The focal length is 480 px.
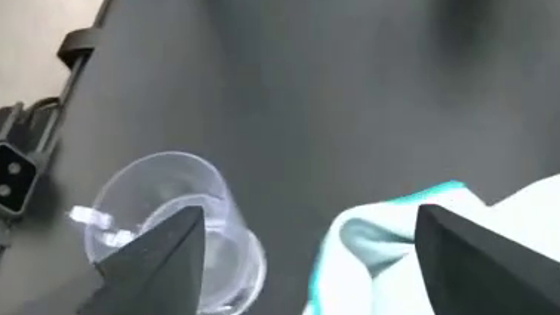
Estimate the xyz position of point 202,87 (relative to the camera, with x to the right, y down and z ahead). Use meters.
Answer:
(-0.061, -0.055, 0.371)

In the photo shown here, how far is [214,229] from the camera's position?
0.233 m

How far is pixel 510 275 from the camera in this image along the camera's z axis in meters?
0.072

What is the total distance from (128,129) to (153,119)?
2.1 centimetres

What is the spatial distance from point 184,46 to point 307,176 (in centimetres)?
16.9

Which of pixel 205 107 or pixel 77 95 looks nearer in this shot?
pixel 205 107

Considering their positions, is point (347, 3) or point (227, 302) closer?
point (227, 302)

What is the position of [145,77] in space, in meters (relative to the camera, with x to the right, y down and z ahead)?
(-0.111, -0.066, 0.391)

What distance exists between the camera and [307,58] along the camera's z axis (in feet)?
1.186

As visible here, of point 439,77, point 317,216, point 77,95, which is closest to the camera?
point 317,216

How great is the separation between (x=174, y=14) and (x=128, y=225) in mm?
238

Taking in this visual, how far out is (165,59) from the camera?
39.6 centimetres

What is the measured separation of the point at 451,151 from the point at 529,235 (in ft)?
0.243

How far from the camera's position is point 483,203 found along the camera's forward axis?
27.9 centimetres

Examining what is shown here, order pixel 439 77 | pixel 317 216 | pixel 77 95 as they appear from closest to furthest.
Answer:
pixel 317 216 < pixel 439 77 < pixel 77 95

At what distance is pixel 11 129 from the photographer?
346 mm

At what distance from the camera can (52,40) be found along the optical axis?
171.7 centimetres

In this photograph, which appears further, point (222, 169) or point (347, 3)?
point (347, 3)

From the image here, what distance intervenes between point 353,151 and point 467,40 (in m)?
0.117

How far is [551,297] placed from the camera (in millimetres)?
65

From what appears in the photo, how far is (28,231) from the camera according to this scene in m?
0.341

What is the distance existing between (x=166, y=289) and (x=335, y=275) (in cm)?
18.1

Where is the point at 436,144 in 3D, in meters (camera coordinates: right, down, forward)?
(0.098, -0.009, 0.304)
